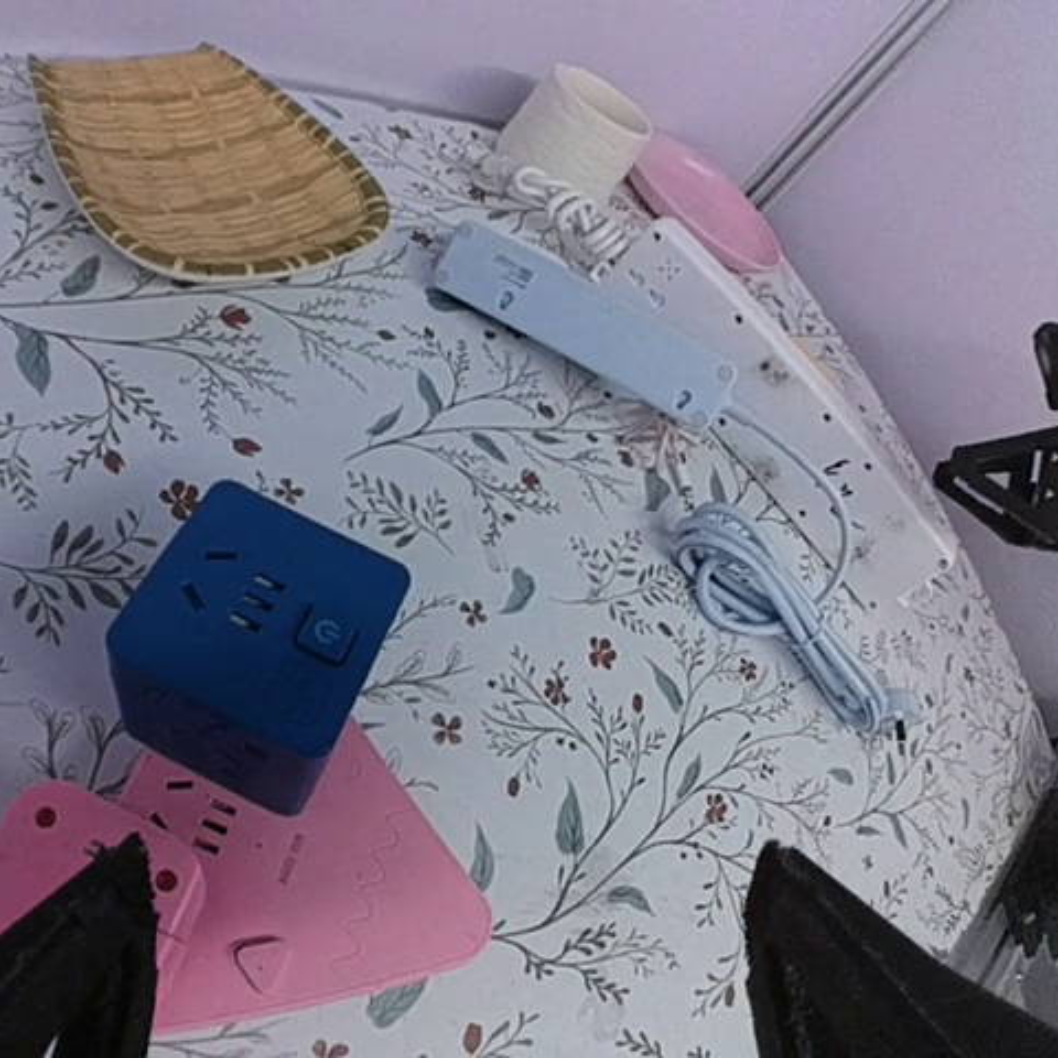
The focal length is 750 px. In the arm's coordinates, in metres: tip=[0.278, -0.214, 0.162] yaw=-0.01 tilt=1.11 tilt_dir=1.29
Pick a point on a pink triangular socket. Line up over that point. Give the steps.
Pink triangular socket: at (305, 904)
Where the gripper would land: (247, 922)
Offset right in the image ≈ 0.016 m
Offset up in the image ≈ 0.007 m
Image right, in the arm's axes = (cos(yaw), sin(yaw)) = (cos(-0.01), sin(-0.01)) = (1.000, -0.010)
Image up, in the arm's axes = (-sin(yaw), cos(yaw)) = (0.010, 1.000)
Move = offset right * image right + offset up * image up = 0.016 * (1.000, -0.010) + 0.007 * (0.010, 1.000) = (0.016, 0.007) m
New position = tip + move = (0.278, -0.214) + (0.016, 0.007) = (0.294, -0.207) m
Distance to move = sqrt(0.016^2 + 0.007^2) = 0.017 m
Lined up before moving (within 0.02 m)? 0.017 < 0.02, so yes
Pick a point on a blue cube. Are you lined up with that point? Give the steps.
Blue cube: at (261, 664)
Where the gripper would land: (247, 922)
Offset right in the image ≈ -0.016 m
Offset up in the image ≈ 0.056 m
Image right, in the arm's axes = (cos(yaw), sin(yaw)) = (cos(-0.01), sin(-0.01)) = (1.000, -0.010)
Image up, in the arm's axes = (-sin(yaw), cos(yaw)) = (0.010, 1.000)
Move = offset right * image right + offset up * image up = -0.016 * (1.000, -0.010) + 0.056 * (0.010, 1.000) = (-0.015, 0.056) m
New position = tip + move = (0.278, -0.214) + (-0.015, 0.056) = (0.263, -0.158) m
Distance to move = sqrt((-0.015)^2 + 0.056^2) = 0.058 m
Lined up (within 0.02 m)? 0.058 >= 0.02, so no
